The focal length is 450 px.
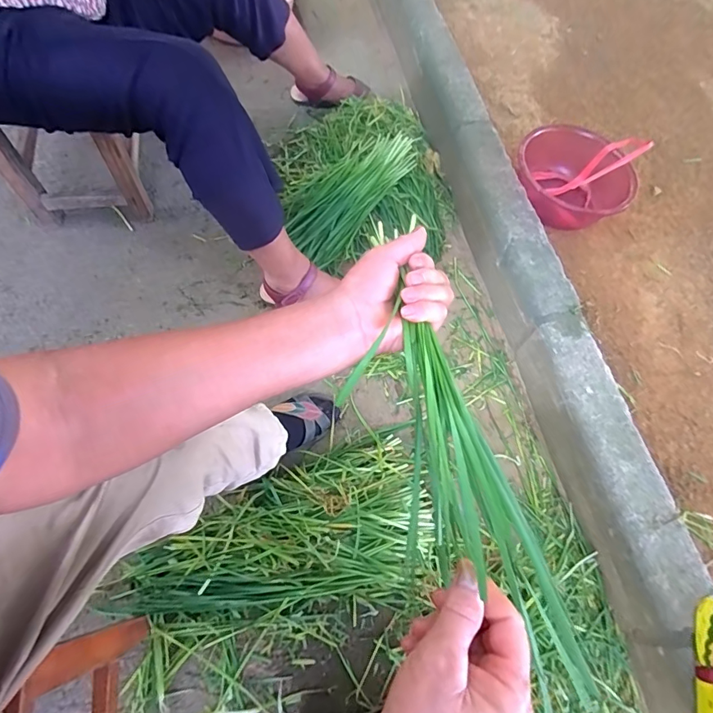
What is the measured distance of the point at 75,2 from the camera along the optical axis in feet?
2.061

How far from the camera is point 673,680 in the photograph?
62.4 centimetres

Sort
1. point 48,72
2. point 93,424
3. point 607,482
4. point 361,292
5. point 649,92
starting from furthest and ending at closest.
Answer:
point 649,92, point 607,482, point 48,72, point 361,292, point 93,424

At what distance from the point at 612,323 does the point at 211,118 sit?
2.628 feet

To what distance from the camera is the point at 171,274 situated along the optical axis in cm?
92.8

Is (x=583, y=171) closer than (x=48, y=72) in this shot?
No

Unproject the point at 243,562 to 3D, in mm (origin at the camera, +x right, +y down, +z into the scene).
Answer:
(-166, 302, 654)

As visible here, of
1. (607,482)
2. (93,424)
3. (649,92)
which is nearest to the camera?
(93,424)

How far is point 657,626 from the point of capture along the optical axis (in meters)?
0.631

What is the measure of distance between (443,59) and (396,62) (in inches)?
9.06

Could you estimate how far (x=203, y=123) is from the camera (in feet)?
1.994

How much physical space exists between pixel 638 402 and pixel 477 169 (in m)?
0.571

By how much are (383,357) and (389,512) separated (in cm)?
29.6

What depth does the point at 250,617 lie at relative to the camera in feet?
2.207

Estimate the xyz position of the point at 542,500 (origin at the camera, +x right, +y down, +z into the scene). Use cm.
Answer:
(33.3, 25.8, 79.9)

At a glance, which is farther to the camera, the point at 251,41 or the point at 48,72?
the point at 251,41

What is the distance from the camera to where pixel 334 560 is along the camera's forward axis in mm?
673

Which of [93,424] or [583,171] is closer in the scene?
[93,424]

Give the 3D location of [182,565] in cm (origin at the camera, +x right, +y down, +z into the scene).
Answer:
(-26.0, 31.3, 66.8)

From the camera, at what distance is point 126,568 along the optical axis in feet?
2.235

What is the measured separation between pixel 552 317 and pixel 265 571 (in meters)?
0.641

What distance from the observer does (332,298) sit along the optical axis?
33.1 centimetres

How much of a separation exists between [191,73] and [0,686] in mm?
651
